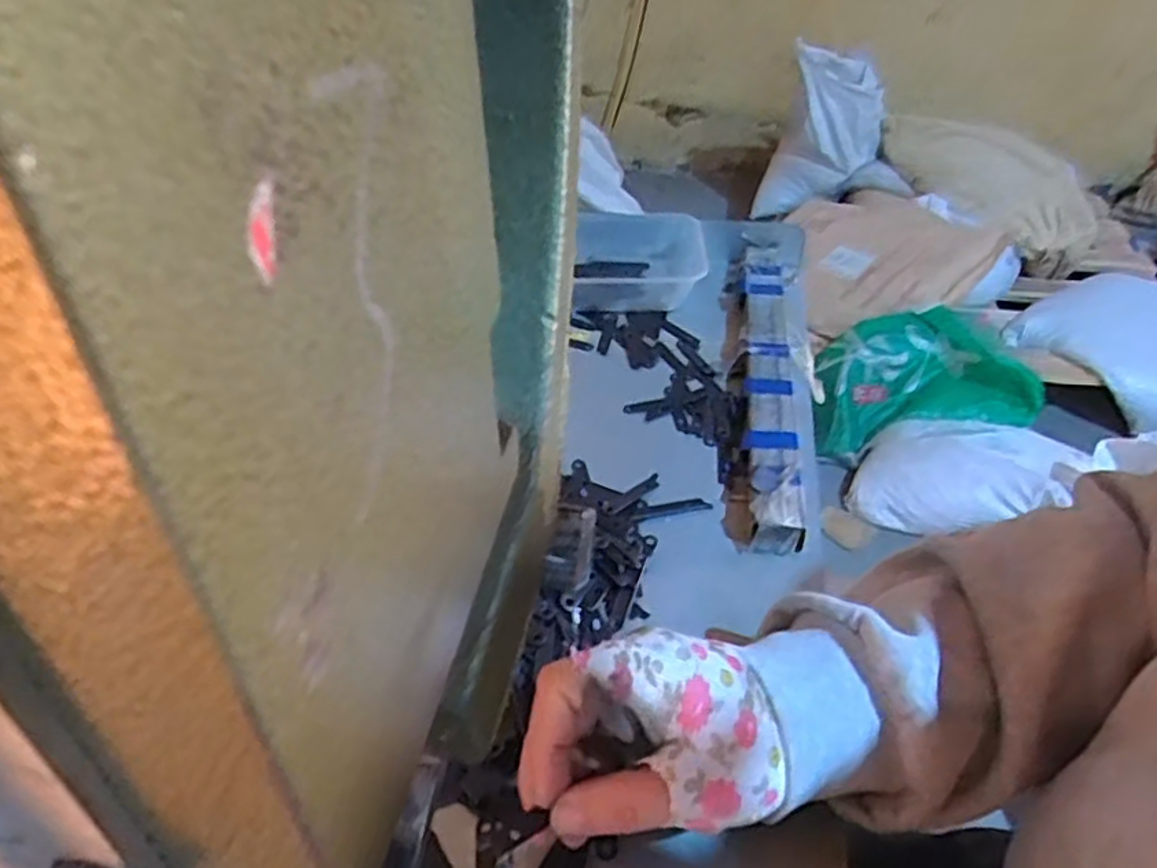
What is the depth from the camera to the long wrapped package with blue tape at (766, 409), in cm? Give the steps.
Opposite edges: (772, 223), (770, 553)
Physical size parallel to the image plane ≈ 23.4 cm
Apparent size = sqrt((772 - 770)^2 + (553 - 223)^2) = 330 px
Focal length ≈ 830 px
Depth = focal length * physical size / apparent size = 830 * 23.4 / 330 = 58.9 cm
